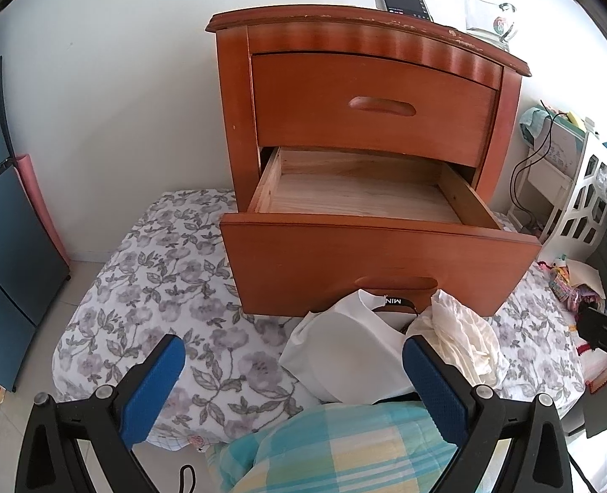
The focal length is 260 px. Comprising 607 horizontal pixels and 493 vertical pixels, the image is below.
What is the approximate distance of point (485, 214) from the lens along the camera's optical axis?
33.6cm

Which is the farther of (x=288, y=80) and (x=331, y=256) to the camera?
(x=288, y=80)

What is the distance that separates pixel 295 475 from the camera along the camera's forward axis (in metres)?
0.154

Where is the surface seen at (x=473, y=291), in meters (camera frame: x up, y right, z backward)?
(-0.055, 0.223, -0.281)

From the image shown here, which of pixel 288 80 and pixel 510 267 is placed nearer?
pixel 510 267

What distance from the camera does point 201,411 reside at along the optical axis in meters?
0.323

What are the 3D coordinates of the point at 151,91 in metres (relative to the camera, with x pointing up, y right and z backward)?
(0.517, -0.483, -0.618)

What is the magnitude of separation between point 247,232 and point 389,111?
27.8cm

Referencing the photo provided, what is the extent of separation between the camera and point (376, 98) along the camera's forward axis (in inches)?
12.70

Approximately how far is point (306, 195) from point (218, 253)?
0.903 ft

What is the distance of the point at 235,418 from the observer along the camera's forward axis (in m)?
0.319

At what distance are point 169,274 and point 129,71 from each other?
2.300ft

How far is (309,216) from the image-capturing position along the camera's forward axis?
0.240 meters

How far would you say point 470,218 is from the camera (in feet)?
1.256

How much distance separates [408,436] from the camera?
175 millimetres

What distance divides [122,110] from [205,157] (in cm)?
38.6

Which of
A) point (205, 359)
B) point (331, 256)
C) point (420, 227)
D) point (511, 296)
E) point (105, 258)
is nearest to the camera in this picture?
point (420, 227)

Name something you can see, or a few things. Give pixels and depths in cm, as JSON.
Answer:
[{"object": "nightstand", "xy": [361, 113], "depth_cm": 33.9}]
